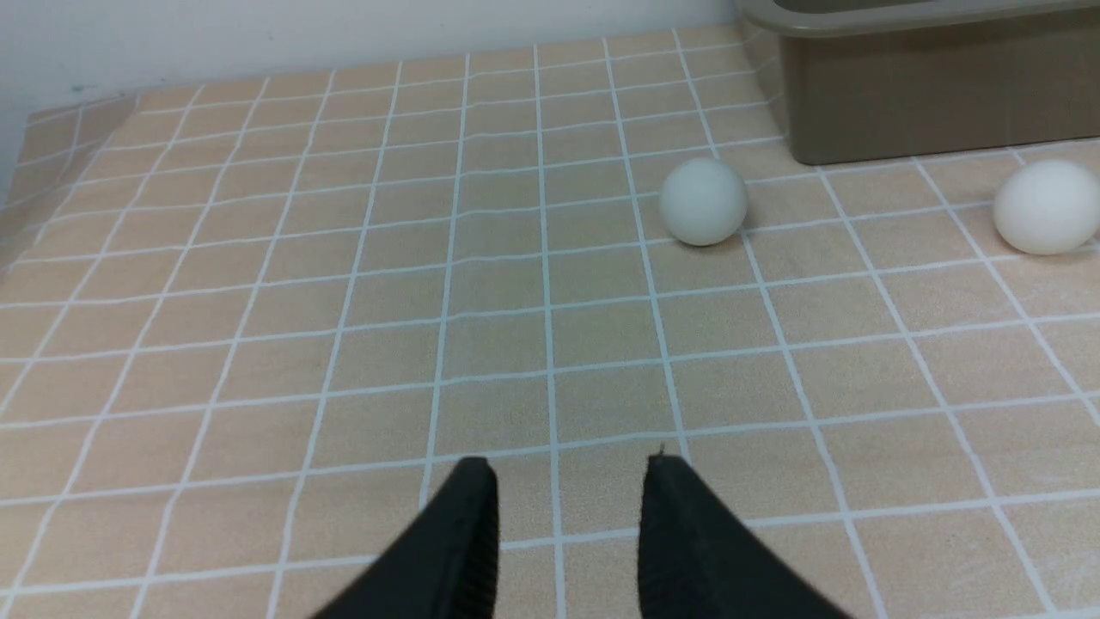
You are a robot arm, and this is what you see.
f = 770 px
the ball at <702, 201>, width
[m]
0.040 metres
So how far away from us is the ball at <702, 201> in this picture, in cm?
34.9 centimetres
